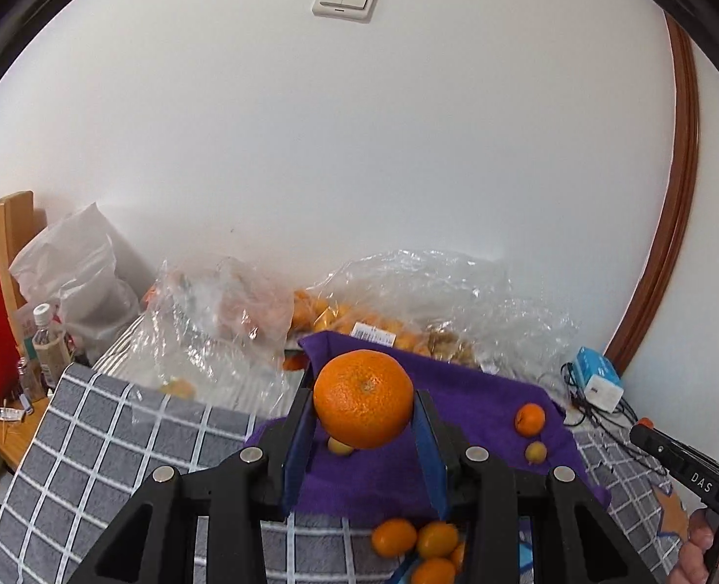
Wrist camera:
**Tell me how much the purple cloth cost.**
I can't tell what the purple cloth cost from a photo.

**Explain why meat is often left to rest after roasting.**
Resting helps the meat keep more of its juices when it is cut.

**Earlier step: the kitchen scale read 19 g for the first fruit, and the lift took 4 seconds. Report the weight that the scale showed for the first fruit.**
The scale showed 19 g for the first fruit.

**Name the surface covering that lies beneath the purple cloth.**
A grey checked cloth with white lines.

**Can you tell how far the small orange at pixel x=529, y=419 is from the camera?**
29.6 centimeters

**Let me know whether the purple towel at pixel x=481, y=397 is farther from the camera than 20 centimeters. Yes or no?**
Yes

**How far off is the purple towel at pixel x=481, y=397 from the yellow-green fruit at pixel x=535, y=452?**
10.9 centimeters

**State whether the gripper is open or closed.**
The gripper is closed around a round orange fruit.

